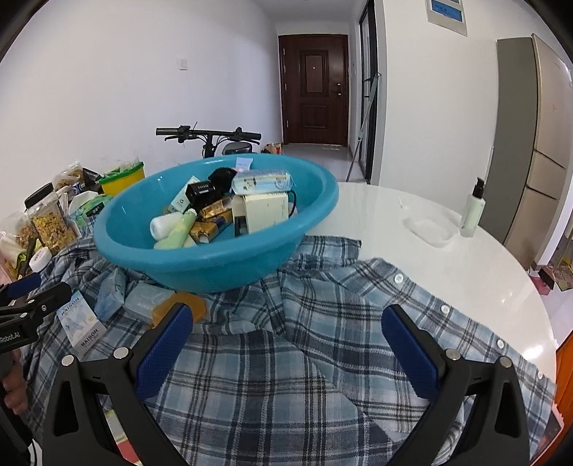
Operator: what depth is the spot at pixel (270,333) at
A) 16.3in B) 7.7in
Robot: B
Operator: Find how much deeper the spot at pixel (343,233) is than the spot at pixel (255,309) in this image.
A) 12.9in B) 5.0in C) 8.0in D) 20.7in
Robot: B
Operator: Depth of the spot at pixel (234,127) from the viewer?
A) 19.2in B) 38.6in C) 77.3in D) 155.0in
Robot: C
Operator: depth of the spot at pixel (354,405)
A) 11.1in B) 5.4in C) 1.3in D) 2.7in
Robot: B
